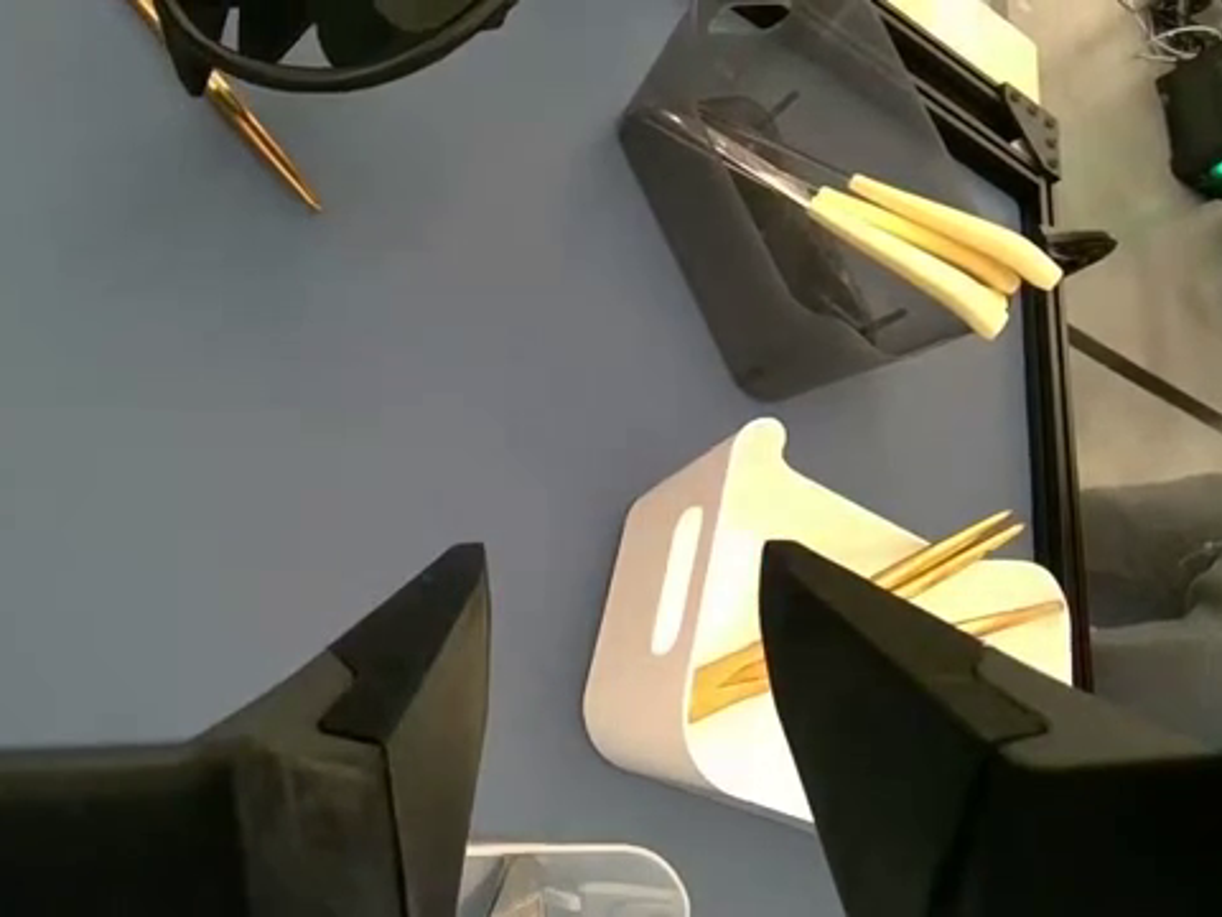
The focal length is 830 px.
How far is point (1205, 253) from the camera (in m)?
2.81
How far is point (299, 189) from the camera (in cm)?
34.4
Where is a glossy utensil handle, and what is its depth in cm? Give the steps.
Position in the image: (978, 304)
Opposite edges: (817, 193), (1005, 325)
Apparent size = √((1005 - 817)² + (325 - 193)²) = 230 px
Physical size ≈ 11.1 cm
Depth = focal length × physical size / apparent size = 830 × 11.1 / 230 = 40.1 cm
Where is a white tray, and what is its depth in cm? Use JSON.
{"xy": [678, 523], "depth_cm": 32.5}
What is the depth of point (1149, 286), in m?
2.55
